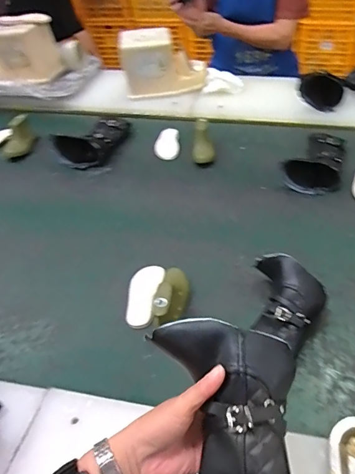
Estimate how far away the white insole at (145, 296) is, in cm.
72.5
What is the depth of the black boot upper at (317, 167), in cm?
96.8
